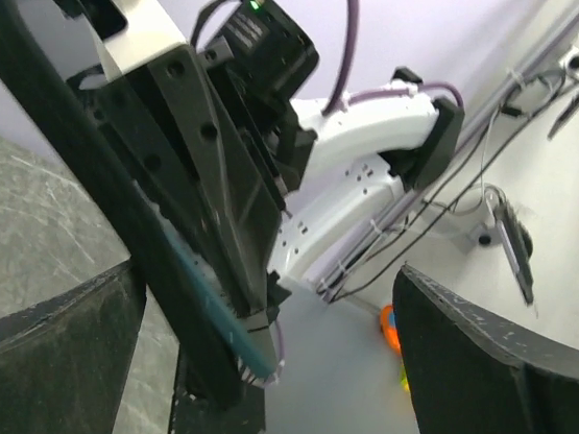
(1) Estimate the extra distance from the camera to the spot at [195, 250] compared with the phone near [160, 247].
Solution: roughly 6.2cm
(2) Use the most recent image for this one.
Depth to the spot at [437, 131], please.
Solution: roughly 48.3cm
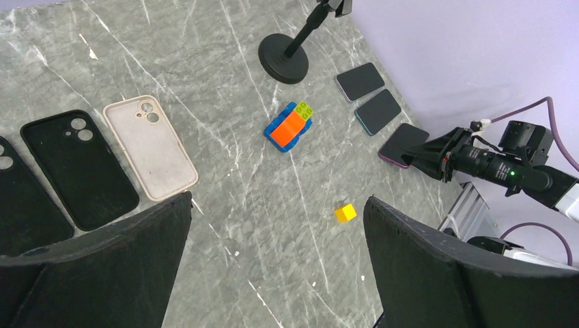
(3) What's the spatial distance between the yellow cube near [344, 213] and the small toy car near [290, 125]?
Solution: roughly 18.3cm
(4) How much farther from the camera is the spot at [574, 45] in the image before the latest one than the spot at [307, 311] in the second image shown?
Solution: 27.8cm
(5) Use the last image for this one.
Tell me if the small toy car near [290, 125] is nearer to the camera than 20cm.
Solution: no
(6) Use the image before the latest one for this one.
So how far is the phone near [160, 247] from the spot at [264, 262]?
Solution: roughly 8.9cm
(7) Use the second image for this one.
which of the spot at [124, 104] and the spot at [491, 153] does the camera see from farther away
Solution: the spot at [491, 153]
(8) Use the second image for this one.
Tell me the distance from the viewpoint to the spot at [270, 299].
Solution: roughly 44.2cm
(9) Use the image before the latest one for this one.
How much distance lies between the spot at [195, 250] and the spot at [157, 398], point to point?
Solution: roughly 38.0cm
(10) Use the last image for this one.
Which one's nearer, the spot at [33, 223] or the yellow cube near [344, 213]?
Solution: the spot at [33, 223]
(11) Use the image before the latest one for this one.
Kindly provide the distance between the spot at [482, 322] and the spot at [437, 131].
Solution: roughly 42.1cm
